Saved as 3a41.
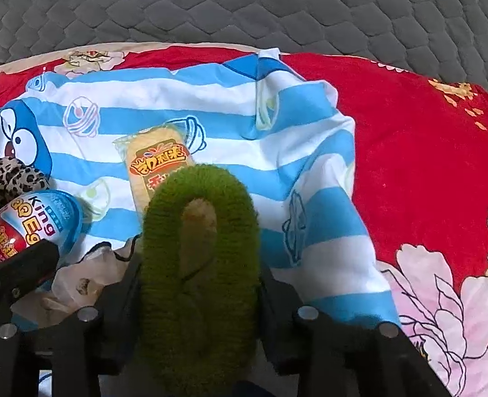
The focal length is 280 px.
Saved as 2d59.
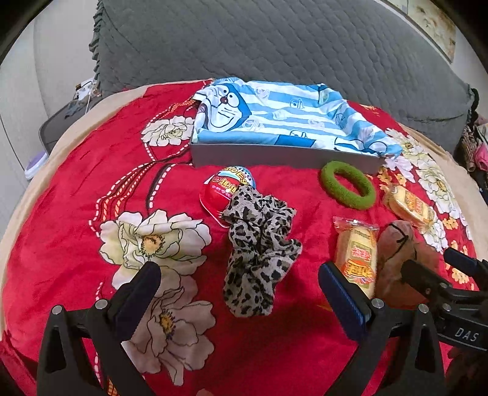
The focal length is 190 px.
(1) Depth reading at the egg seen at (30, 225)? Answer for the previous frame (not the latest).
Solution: 11.5 cm
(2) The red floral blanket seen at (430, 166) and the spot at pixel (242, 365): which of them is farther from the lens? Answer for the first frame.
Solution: the red floral blanket seen at (430, 166)
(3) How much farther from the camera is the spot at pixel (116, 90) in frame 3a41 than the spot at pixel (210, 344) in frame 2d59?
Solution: 7.0 cm
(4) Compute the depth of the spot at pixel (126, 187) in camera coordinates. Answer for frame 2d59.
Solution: 19.3 cm
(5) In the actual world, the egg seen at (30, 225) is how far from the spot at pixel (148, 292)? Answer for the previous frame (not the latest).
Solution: 8.4 cm
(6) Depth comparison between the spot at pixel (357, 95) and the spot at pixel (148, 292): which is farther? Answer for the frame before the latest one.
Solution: the spot at pixel (357, 95)
